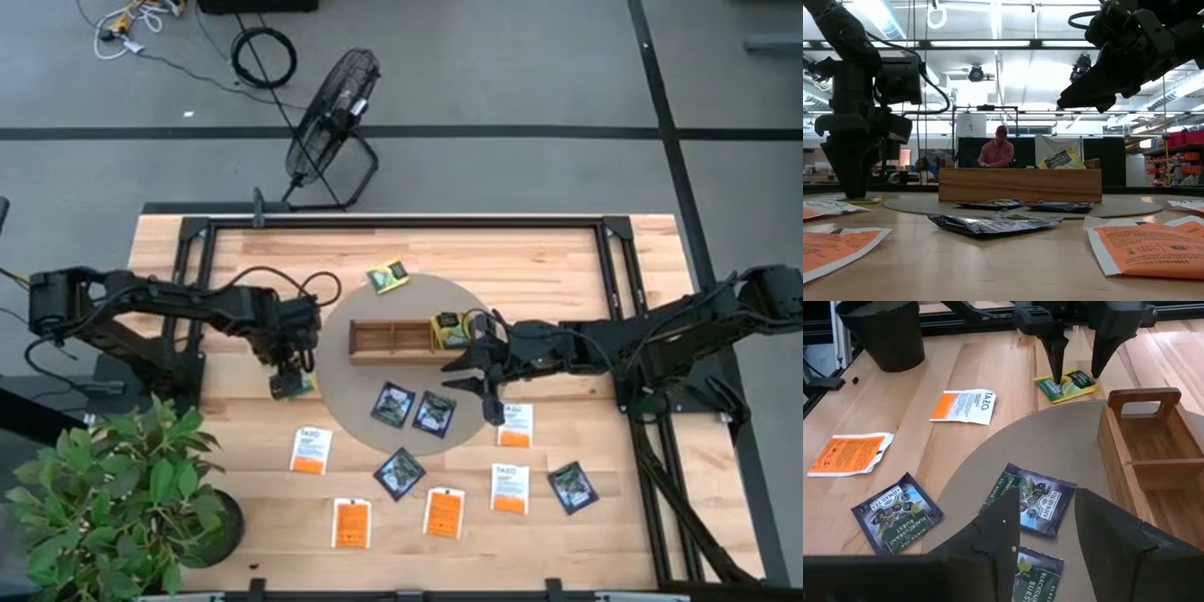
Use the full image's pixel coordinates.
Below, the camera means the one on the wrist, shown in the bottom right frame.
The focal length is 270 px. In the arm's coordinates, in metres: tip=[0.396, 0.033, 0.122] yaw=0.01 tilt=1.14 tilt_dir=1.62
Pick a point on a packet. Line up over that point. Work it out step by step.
Packet: pixel (1066, 384)
Spot straight below the gripper: (1052, 601)
Gap right in the image ~ 0.038 m
Gap up in the image ~ 0.276 m
Image right, in the arm's axes = (cos(yaw), sin(yaw)) = (cos(0.01), sin(0.01)) = (1.000, 0.010)
Image up, in the arm's axes = (-sin(yaw), cos(yaw)) = (-0.010, 1.000)
Move = gap right * image right + gap up * image up = 0.038 * (1.000, 0.010) + 0.276 * (-0.010, 1.000) = (0.035, 0.276) m
New position = tip + move = (0.396, 0.033) + (0.035, 0.276) = (0.431, 0.309) m
Distance to move = sqrt(0.035**2 + 0.276**2) = 0.278 m
Lined up before the move (within 0.02 m)? 0.278 >= 0.02, so no
